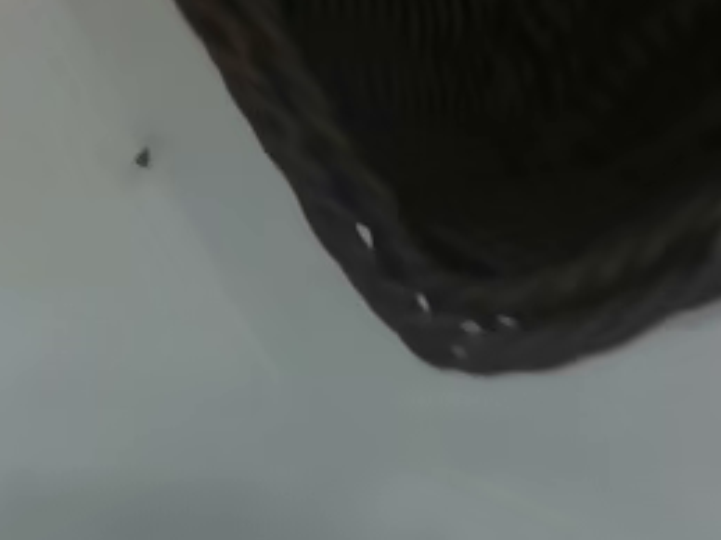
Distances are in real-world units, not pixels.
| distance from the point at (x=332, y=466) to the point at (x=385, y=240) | 12.6 cm |
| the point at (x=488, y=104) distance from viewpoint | 37.1 cm |
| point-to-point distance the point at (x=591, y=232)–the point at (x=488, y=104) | 9.3 cm |
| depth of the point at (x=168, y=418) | 41.1 cm |
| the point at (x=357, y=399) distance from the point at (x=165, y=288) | 5.6 cm |
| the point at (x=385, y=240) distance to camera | 28.0 cm |
